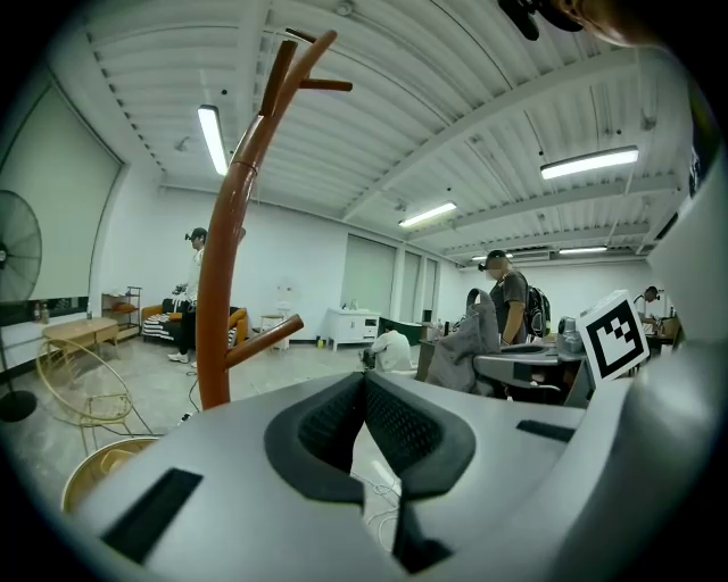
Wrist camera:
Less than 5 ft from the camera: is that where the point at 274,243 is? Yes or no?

No.

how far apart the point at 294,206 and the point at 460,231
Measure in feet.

14.9 ft.

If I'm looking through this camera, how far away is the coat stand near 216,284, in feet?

0.5 ft.

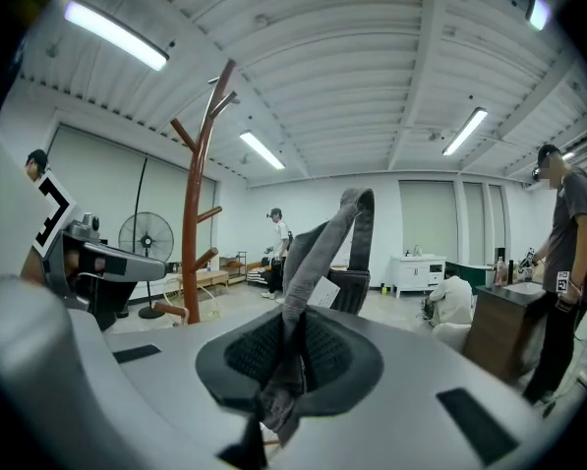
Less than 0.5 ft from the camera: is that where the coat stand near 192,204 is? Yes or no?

No.

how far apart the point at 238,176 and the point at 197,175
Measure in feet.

16.4 ft.

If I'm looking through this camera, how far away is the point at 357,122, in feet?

7.3 ft.

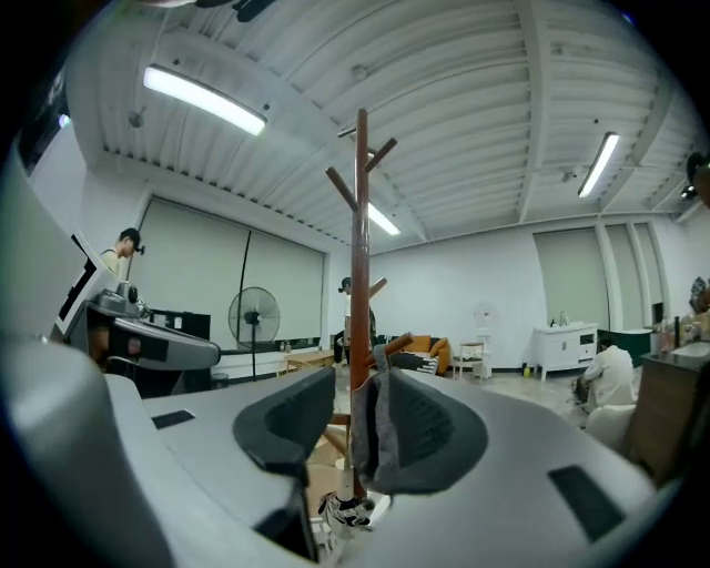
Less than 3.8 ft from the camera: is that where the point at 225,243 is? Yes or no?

No.

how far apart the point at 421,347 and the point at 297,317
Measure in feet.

10.2 ft.

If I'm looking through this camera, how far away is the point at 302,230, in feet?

12.8 ft.

